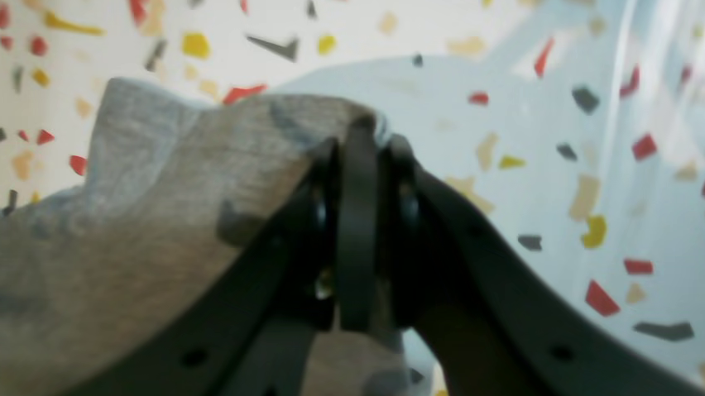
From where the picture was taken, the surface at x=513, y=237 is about 17 cm away.
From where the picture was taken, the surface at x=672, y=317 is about 17 cm away.
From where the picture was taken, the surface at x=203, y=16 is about 18 cm away.
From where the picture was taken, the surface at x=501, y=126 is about 17 cm away.
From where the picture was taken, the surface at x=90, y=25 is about 19 cm away.
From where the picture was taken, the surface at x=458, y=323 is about 8 cm away.
